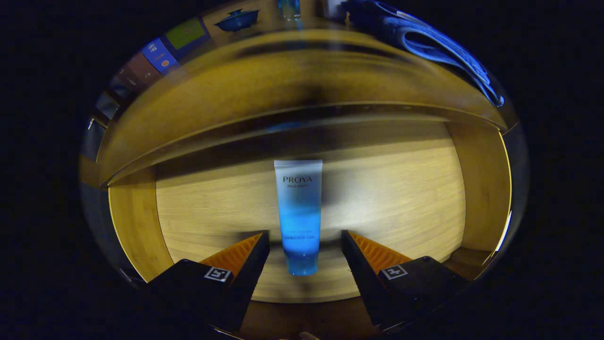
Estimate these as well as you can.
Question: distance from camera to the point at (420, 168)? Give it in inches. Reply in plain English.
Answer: That's 5.9 inches.

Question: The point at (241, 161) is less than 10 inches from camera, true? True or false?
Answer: True.

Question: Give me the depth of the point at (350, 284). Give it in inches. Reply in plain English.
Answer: I'd say 5.5 inches.

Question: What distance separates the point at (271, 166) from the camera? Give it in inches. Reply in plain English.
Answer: Maybe 6.1 inches.

